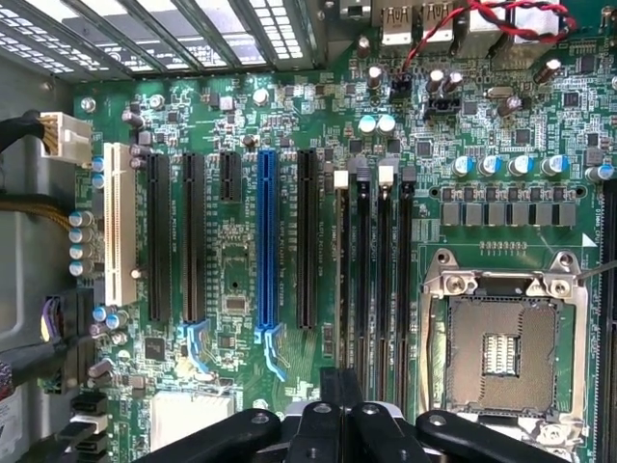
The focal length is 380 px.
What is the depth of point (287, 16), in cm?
14.6
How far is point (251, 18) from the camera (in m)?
0.147
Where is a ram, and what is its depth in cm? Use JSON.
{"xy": [340, 289], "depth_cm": 19.3}
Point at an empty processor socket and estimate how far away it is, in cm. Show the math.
Location: (501, 352)
Edges: (499, 412), (504, 297)
Size in pixels = sqrt((504 - 499)^2 + (412 - 297)^2) = 115 px
True size: about 5.7 cm
Depth = focal length * true size / size in pixels = 380 * 5.7 / 115 = 18.8 cm
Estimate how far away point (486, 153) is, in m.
0.184
